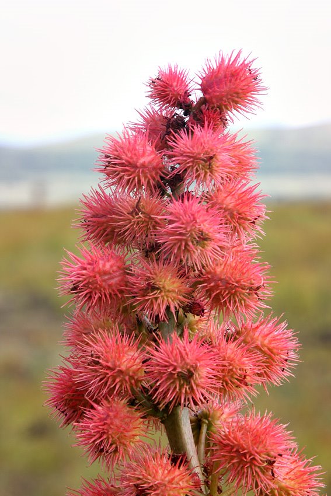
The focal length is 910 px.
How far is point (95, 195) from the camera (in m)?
0.373
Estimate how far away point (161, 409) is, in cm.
35.8
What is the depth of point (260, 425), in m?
0.356
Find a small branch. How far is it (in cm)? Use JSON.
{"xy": [202, 440], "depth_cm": 37.5}
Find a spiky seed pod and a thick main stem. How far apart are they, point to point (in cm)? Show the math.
Spiky seed pod: pixel (157, 475), depth ≈ 34.2 cm
Thick main stem: pixel (180, 418), depth ≈ 36.5 cm
Gap across the image ≈ 1.9 cm
Depth gap = 36.5 - 34.2 = 2.3 cm
Distance = sqrt(gap across the image^2 + depth gap^2) = sqrt(1.9^2 + 2.3^2) = 3.0 cm
